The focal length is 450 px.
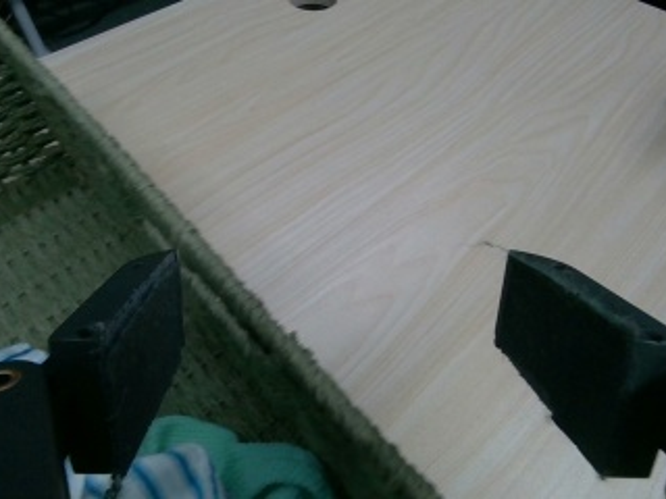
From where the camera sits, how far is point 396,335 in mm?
254

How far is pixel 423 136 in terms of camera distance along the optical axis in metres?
0.349

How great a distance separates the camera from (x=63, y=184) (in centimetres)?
29.0

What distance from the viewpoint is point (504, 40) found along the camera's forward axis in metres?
0.431

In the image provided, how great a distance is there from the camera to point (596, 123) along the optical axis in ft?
1.215

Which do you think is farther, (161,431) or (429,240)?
(429,240)

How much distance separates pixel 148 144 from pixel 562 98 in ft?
1.101

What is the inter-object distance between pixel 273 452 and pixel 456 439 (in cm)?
9.7

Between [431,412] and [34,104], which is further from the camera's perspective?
[34,104]

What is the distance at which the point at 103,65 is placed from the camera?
37.8 centimetres

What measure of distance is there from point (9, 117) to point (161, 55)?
0.543ft

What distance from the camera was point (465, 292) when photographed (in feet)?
0.897

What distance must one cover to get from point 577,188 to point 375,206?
146 millimetres

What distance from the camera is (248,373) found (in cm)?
20.1

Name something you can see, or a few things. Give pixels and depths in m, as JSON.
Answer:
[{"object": "cloth", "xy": [205, 468], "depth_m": 0.170}]

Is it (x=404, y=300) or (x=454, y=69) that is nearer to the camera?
(x=404, y=300)

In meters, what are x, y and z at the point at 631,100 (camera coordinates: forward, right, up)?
(0.391, 0.247, 0.124)

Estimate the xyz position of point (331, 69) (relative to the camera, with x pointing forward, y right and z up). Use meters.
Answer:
(0.391, -0.001, 0.156)
